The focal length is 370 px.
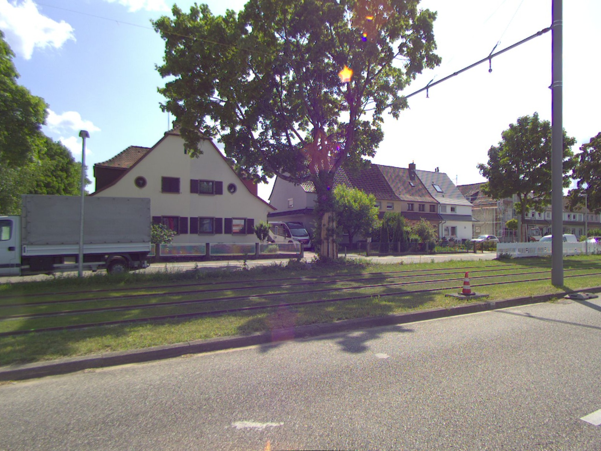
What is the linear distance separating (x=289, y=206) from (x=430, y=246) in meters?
15.7

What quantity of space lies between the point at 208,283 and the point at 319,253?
24.4 ft

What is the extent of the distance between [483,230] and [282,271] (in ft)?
158

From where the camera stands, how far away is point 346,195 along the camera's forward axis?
34.0 m

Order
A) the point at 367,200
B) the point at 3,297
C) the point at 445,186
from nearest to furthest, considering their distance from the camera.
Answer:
1. the point at 3,297
2. the point at 367,200
3. the point at 445,186

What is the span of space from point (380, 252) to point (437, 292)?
20436 mm

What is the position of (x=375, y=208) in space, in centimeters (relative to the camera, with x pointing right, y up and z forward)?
(863, 190, 4191)

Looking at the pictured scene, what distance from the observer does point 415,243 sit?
103 ft

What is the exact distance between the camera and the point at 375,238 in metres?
36.1

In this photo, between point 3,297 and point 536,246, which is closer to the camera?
point 3,297

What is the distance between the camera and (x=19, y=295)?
9.22 meters

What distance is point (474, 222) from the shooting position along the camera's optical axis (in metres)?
54.8

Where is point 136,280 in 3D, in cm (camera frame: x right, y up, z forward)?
(-508, -165, 1169)

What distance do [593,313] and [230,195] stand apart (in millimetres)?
25683

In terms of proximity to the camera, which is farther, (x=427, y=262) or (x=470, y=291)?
(x=427, y=262)

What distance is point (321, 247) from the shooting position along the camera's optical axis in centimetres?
1782

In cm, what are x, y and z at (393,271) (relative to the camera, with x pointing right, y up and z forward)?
(380, -179, 1487)

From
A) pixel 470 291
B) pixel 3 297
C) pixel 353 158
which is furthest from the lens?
pixel 353 158

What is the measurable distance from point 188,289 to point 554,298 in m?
9.32

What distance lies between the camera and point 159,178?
89.3 feet

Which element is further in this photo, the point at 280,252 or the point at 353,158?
the point at 280,252

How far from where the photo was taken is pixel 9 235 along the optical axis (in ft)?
39.5

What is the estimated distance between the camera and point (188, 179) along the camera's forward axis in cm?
2820
